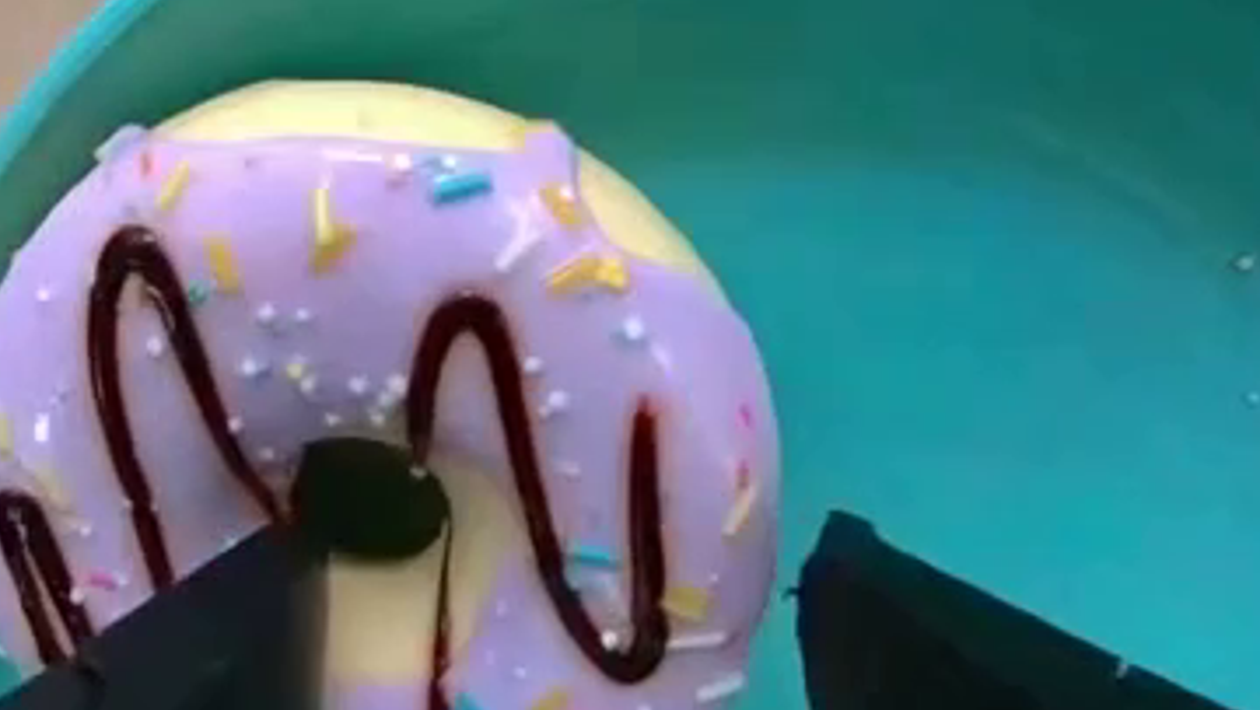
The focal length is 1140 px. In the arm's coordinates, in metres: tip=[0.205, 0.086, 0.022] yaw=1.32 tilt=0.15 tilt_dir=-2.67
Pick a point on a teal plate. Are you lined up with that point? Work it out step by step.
Teal plate: at (1065, 36)
Going straight down, the gripper lands at: (583, 579)
Offset right in the image: about 0.045 m
Offset up in the image: about 0.051 m
Image right, in the arm's axes = (cos(yaw), sin(yaw)) = (cos(1.32), sin(1.32)) = (0.248, 0.969)
Image up, in the arm's axes = (-sin(yaw), cos(yaw)) = (-0.969, 0.248)
Move = offset right * image right + offset up * image up = 0.045 * (0.248, 0.969) + 0.051 * (-0.969, 0.248) = (-0.038, 0.056) m
New position = tip + move = (0.205, 0.086) + (-0.038, 0.056) = (0.167, 0.142) m
Length of the move = sqrt((-0.038)^2 + 0.056^2) = 0.068 m
Lined up (within 0.02 m)? 0.068 >= 0.02, so no
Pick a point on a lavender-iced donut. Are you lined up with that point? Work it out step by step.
Lavender-iced donut: at (285, 288)
Going straight down, the gripper lands at: (583, 579)
Offset right in the image: about -0.025 m
Offset up in the image: about 0.030 m
Image right, in the arm's axes = (cos(yaw), sin(yaw)) = (cos(1.32), sin(1.32)) = (0.248, 0.969)
Image up, in the arm's axes = (-sin(yaw), cos(yaw)) = (-0.969, 0.248)
Move = offset right * image right + offset up * image up = -0.025 * (0.248, 0.969) + 0.030 * (-0.969, 0.248) = (-0.035, -0.017) m
New position = tip + move = (0.205, 0.086) + (-0.035, -0.017) = (0.170, 0.069) m
Length of the move = sqrt((-0.035)^2 + (-0.017)^2) = 0.039 m
Lined up (within 0.02 m)? 0.039 >= 0.02, so no
